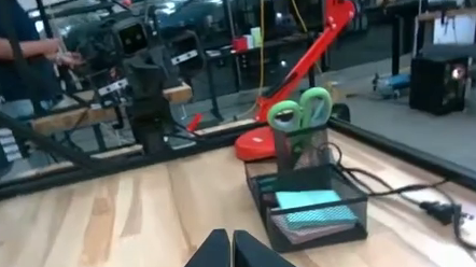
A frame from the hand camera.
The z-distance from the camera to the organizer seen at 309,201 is 43.1 centimetres.
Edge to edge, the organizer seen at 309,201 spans 13.4 centimetres.
